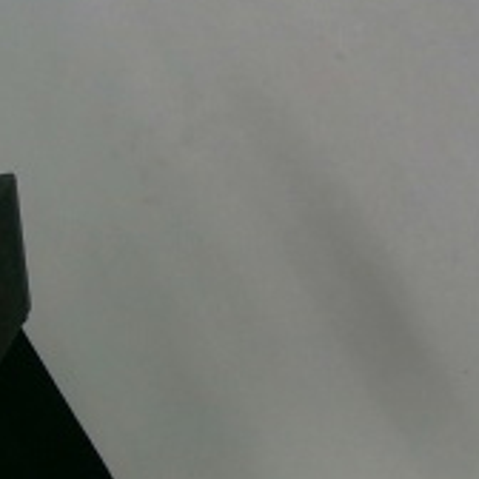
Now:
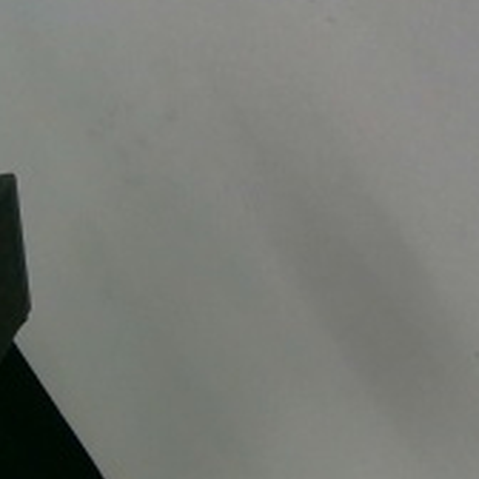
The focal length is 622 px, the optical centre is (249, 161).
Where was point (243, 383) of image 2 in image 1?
[248, 391]
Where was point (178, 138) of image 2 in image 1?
[194, 161]
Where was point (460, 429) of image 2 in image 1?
[448, 440]
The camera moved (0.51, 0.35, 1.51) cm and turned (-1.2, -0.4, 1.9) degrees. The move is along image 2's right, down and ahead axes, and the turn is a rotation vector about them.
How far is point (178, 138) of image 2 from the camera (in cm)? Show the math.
Match in image 1: (194, 161)
Lens distortion: small
Without the rotation = (194, 161) rotated by (1.2, 0.4, -1.9) degrees = (198, 150)
Shift in x = 198 − 178 = 20 px
Pixels from centre = 198 − 249 = -51 px
Depth = (focal length × move right − pixels from centre × move ahead) ÷ shift = (622 × 0.51 − (-51) × 1.51) ÷ 20 = (317.22 − (-77.01)) ÷ 20 = 394.23 ÷ 20 = 19.7 cm
